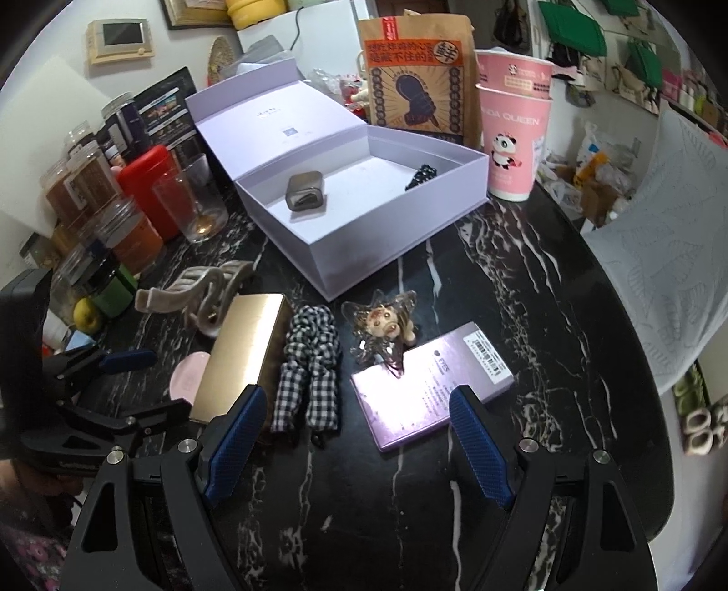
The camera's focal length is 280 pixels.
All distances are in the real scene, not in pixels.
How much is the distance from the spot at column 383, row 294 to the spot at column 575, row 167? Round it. About 222 centimeters
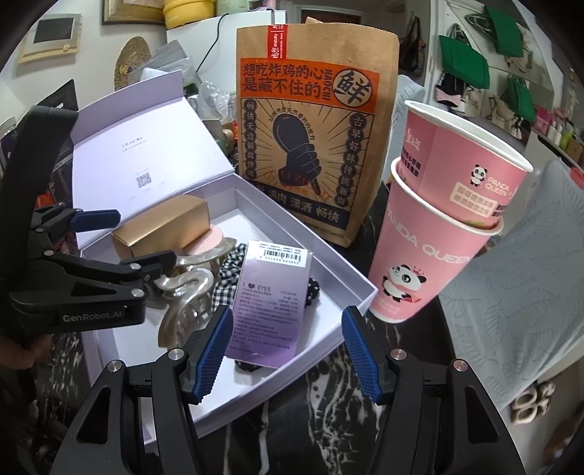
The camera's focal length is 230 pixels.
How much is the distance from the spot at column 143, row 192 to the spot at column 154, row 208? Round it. About 5 centimeters
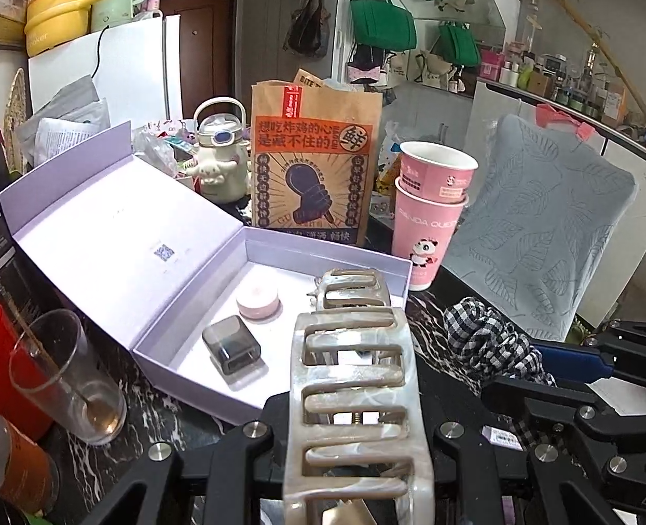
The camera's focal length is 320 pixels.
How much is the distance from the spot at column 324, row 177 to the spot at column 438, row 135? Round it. About 207 centimeters
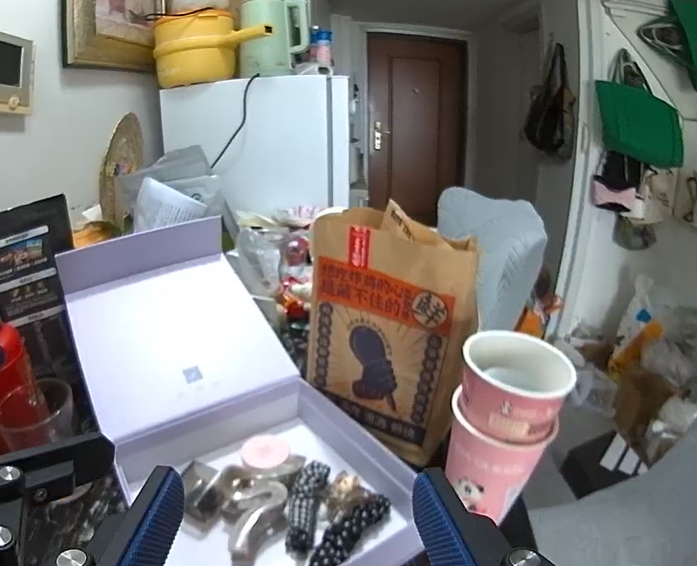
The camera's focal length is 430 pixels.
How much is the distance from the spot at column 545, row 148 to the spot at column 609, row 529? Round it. About 188 centimeters
